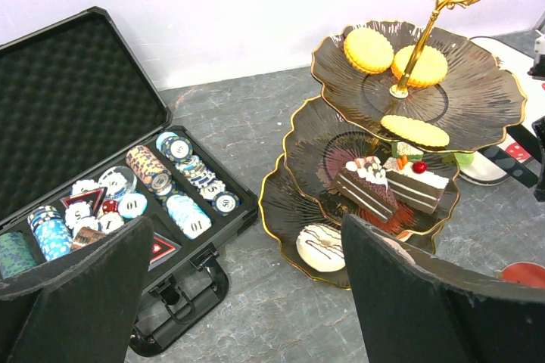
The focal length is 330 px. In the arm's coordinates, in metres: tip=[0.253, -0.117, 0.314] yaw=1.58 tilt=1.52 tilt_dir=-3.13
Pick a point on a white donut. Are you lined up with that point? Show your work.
White donut: at (319, 245)
Where the gripper would land if lowered vertically: (259, 347)
Offset right in the picture ≈ 0.079 m
Offset up in the picture ≈ 0.107 m
Picture right, in the arm's axes = (cos(yaw), sin(yaw)) = (cos(1.58), sin(1.58)) = (-0.009, 1.000)
Picture up, in the arm's axes = (-sin(yaw), cos(yaw)) = (-1.000, -0.009)
Move = offset right * picture right + offset up * picture up = 0.079 * (-0.009, 1.000) + 0.107 * (-1.000, -0.009) = (-0.108, 0.078) m
Goal = tip + move = (0.253, -0.117) + (-0.108, 0.078) = (0.145, -0.039) m
Length of the move = sqrt((-0.108)^2 + 0.078^2) = 0.133 m
Lined up (within 0.02 m)? 0.133 >= 0.02, so no
